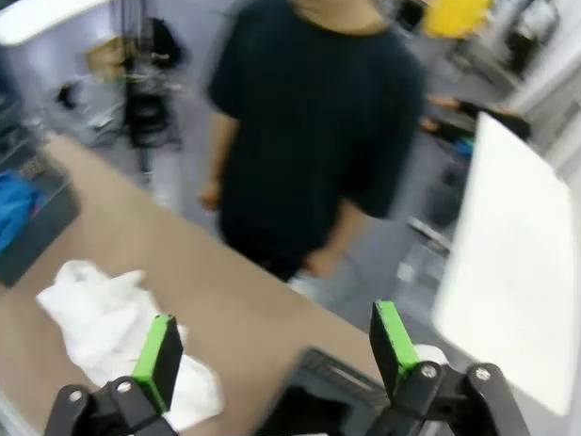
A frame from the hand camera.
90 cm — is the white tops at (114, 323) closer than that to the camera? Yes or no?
yes
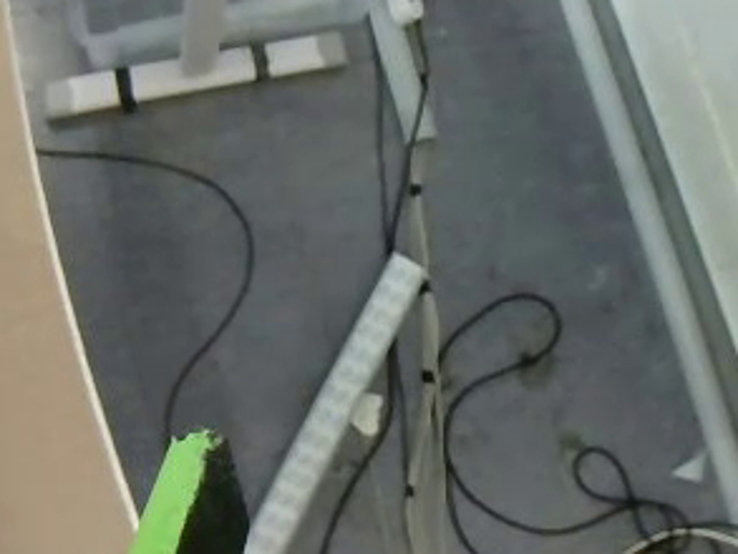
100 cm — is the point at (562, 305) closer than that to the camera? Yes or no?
no
